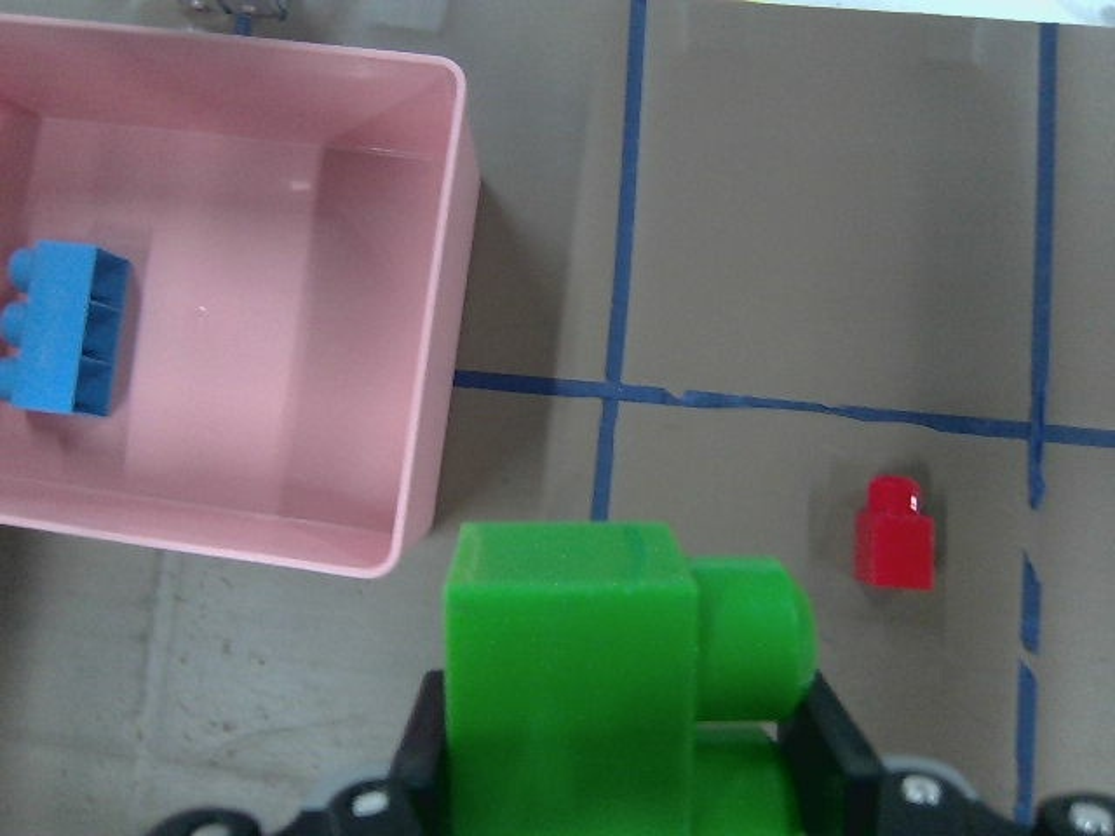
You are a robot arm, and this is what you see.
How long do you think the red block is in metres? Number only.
0.058
